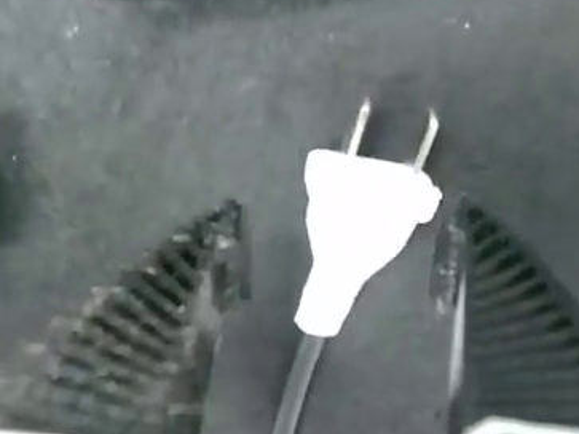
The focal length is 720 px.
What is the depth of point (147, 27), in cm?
13.7
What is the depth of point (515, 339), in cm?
9.6
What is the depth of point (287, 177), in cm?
14.5
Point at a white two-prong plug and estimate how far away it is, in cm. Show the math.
Pixel: (367, 201)
Opposite edges: (306, 216), (421, 223)
Size in the image = √((421 − 306)² + (223 − 216)²) = 115 px
True size ≈ 2.3 cm
Distance = focal length × true size ÷ size in the image = 720 × 2.3 ÷ 115 = 14.4 cm
